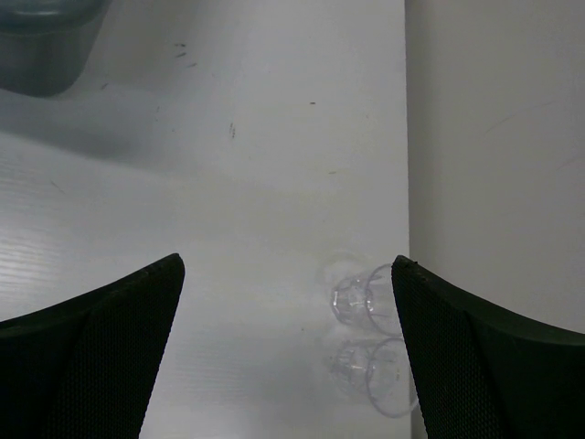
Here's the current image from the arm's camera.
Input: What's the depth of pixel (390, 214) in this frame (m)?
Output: 0.429m.
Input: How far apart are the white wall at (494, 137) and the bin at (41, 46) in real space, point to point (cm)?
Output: 40.2cm.
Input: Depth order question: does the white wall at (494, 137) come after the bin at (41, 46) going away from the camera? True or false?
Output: True.
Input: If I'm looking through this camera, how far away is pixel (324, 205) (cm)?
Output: 38.8cm.
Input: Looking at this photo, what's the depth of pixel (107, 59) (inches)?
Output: 12.4in.
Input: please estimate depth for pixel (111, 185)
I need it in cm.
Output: 29.5cm.
